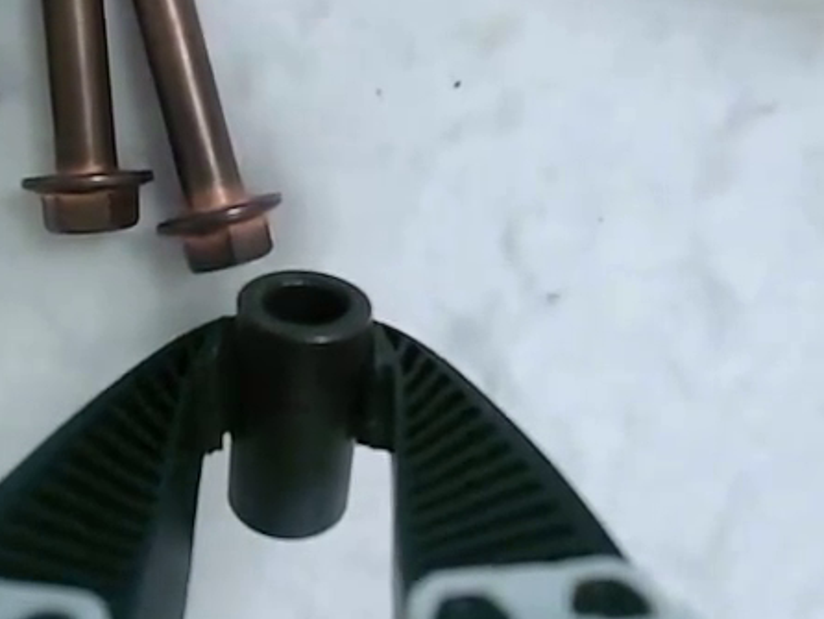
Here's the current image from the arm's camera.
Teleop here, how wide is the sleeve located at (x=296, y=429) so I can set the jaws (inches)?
0.9 inches wide.
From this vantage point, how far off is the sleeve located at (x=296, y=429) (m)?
Depth: 0.117 metres.
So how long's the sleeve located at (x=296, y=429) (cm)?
Somewhere around 4.0 centimetres.
